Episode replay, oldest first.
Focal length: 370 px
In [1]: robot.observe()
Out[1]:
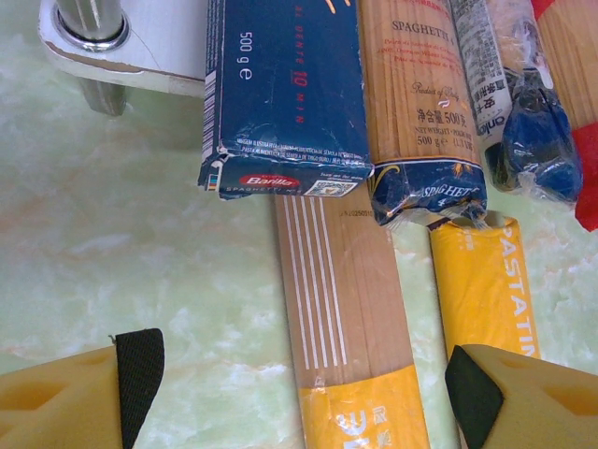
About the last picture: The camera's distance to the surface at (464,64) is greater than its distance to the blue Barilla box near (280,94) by 106 mm.
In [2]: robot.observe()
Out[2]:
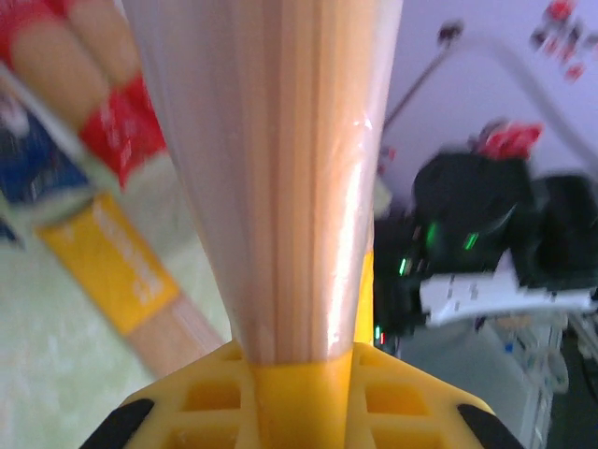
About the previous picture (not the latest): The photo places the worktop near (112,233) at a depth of 208 mm.
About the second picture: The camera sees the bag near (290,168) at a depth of 53 mm.
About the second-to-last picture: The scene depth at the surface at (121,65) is 170 mm.
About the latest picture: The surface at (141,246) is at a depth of 440 mm.
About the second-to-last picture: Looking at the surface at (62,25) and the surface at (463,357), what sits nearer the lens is the surface at (463,357).
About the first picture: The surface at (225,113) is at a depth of 144 mm.
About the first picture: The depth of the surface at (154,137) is 231 mm.
